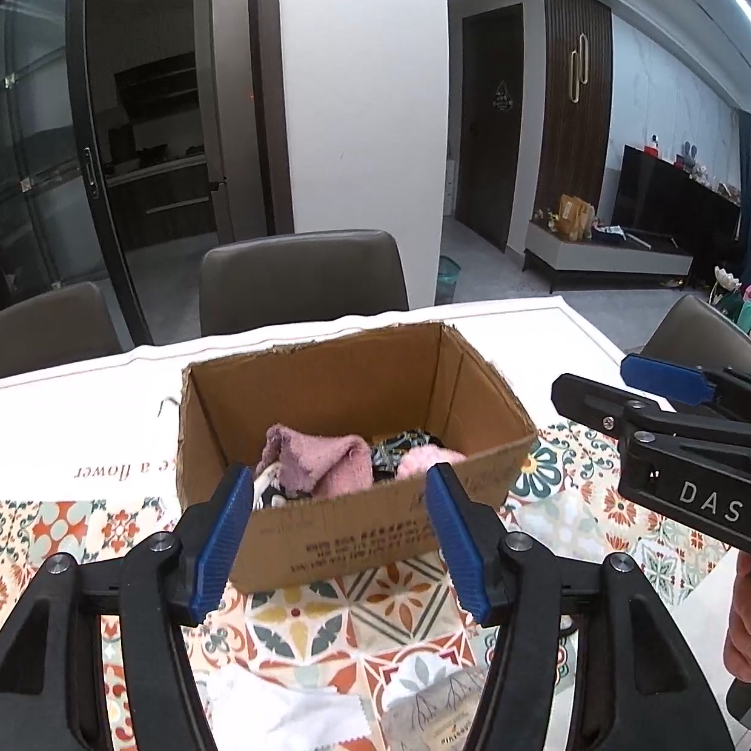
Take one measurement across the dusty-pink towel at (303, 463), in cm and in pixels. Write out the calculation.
Actual size ≈ 9.6 cm
Edges: (261, 457), (371, 474)
Size in the image = sqrt((371 - 261)^2 + (474 - 457)^2) = 111 px
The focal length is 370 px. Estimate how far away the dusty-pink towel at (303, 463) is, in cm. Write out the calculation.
Distance = focal length * actual size / size in the image = 370 * 9.6 / 111 = 32.0 cm
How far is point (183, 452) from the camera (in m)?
0.217
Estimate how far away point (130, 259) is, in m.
2.839
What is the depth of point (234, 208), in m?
1.398
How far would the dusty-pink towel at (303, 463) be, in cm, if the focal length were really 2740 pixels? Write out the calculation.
Distance = focal length * actual size / size in the image = 2740 * 9.6 / 111 = 237.0 cm
